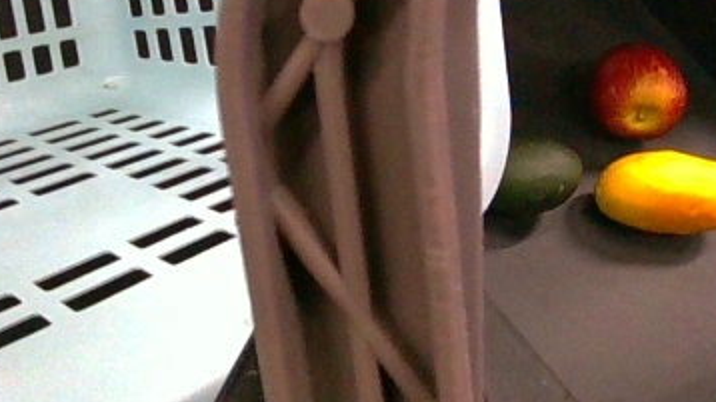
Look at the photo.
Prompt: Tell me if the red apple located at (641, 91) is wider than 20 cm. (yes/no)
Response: No.

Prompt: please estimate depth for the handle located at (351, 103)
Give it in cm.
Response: Around 7.1 cm.

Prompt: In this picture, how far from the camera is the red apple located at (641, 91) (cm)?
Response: Around 67.9 cm.

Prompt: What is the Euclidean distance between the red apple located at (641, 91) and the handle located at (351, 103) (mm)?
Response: Around 676 mm.

